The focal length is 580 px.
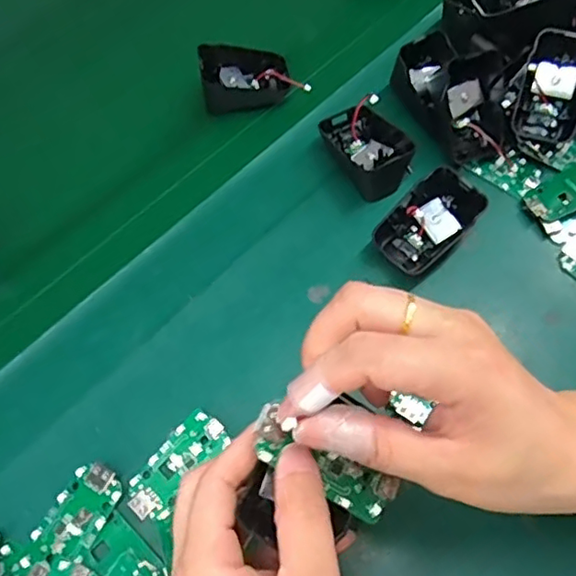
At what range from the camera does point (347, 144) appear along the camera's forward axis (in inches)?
16.61

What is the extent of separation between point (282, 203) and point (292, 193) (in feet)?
0.038

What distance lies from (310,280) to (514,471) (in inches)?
8.00

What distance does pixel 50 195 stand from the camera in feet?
5.558

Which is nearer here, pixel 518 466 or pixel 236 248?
pixel 518 466

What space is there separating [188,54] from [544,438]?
2117 millimetres

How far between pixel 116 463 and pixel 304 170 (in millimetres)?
235

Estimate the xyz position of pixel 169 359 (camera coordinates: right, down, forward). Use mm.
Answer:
(-74, 44, 362)

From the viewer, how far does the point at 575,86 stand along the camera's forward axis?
15.69 inches

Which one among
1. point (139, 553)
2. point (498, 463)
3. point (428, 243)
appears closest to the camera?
point (498, 463)

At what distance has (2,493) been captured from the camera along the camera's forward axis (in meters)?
0.326

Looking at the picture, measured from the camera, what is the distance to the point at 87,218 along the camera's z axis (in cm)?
179.7

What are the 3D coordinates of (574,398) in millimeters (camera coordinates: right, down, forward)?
(119, 46, 243)

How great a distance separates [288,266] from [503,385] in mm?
208

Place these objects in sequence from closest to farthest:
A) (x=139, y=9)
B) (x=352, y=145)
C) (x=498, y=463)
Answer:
(x=498, y=463), (x=352, y=145), (x=139, y=9)

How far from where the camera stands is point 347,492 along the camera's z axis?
23.9 cm

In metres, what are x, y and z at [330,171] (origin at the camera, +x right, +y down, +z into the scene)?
(0.031, -0.085, 0.426)

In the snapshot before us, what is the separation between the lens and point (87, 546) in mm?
307

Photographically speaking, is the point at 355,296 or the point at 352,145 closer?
the point at 355,296

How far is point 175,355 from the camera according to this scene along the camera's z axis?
36.3cm

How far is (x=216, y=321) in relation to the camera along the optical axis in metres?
0.373

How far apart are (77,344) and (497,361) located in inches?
10.31

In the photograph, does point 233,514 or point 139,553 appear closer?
point 233,514
